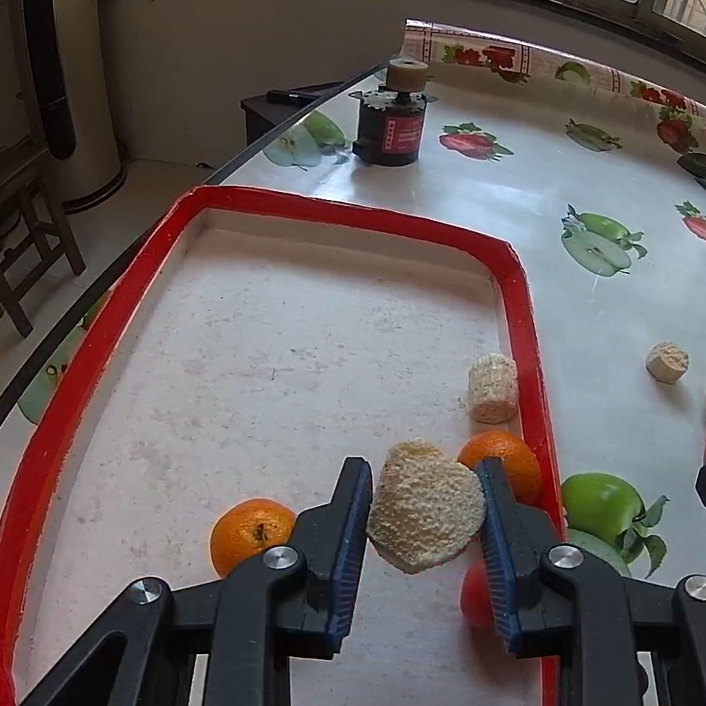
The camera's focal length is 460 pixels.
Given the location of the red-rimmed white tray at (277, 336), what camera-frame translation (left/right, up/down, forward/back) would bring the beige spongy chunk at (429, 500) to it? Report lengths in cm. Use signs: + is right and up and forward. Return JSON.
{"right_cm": -7.5, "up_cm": 4.2, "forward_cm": 12.3}
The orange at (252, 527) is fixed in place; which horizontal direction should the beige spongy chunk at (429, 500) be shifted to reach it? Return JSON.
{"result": "left"}
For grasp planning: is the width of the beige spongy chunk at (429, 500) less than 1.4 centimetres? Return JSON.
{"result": false}
